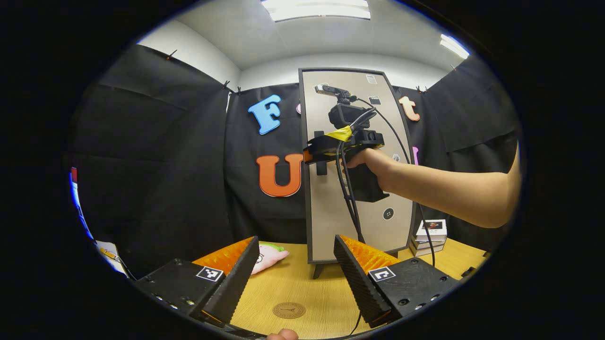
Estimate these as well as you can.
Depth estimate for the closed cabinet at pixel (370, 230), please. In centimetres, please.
~40.7 cm.

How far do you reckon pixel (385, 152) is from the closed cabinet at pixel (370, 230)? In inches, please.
~11.0 in.

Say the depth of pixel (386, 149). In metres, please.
~0.415 m.

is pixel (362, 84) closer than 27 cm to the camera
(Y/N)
N.

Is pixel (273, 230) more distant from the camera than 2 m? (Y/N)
N.

